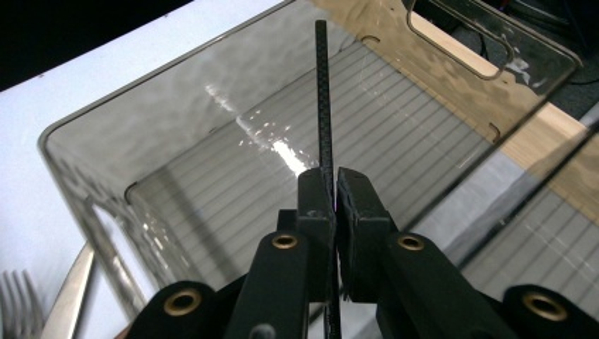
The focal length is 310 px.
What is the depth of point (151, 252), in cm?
19.0
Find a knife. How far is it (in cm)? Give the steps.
Position in the image: (61, 324)
Endpoints: (61, 289), (84, 297)
Apparent size = √((84 - 61)² + (297 - 289)²) = 24 px
True size ≈ 1.5 cm
Depth = focal length · true size / apparent size = 310 · 1.5 / 24 = 19.4 cm
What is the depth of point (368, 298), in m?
0.076
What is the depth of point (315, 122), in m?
0.245
